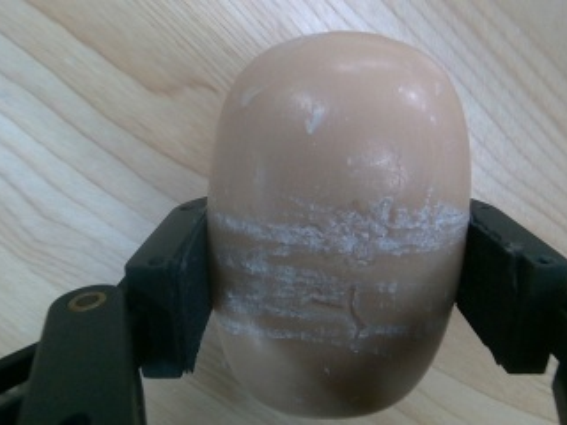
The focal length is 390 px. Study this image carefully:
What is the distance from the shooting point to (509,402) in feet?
0.476

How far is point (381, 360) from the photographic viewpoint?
0.246 ft

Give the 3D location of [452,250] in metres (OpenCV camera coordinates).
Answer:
(0.033, 0.007, 0.074)

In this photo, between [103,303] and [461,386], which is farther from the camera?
[461,386]

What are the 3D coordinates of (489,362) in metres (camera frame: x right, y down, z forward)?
(0.078, 0.057, 0.141)

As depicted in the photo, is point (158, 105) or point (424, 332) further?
point (158, 105)

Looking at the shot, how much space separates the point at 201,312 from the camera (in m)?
0.077

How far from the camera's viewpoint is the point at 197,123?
0.119 meters

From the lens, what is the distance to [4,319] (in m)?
0.138

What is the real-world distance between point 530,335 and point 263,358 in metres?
0.051

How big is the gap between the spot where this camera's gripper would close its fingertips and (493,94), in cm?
6.5

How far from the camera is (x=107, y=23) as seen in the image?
0.112 meters

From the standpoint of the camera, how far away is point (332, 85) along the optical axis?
0.210 ft

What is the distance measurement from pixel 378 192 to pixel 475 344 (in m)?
0.106

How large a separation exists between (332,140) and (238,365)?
0.167 ft

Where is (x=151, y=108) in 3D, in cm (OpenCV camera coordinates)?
(-3.9, -3.1, 11.9)

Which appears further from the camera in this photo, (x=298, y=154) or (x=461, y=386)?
(x=461, y=386)

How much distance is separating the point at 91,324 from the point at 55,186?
81 millimetres

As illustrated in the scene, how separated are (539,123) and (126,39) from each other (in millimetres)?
128

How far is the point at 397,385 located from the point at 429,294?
0.021 metres

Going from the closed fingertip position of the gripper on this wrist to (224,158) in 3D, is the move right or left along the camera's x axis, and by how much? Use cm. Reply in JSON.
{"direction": "left", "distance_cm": 2.7}

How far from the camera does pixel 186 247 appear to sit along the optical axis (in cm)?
7.1

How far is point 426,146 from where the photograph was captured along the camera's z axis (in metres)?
0.066

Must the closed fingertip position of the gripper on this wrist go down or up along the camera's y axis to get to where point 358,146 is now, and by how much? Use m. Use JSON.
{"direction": "up", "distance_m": 0.018}

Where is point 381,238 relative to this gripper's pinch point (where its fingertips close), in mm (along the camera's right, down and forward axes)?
(1, -2, -44)

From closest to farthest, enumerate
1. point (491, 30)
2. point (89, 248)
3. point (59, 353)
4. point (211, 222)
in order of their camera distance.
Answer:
1. point (59, 353)
2. point (211, 222)
3. point (491, 30)
4. point (89, 248)

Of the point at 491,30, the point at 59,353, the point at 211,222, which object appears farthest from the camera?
the point at 491,30
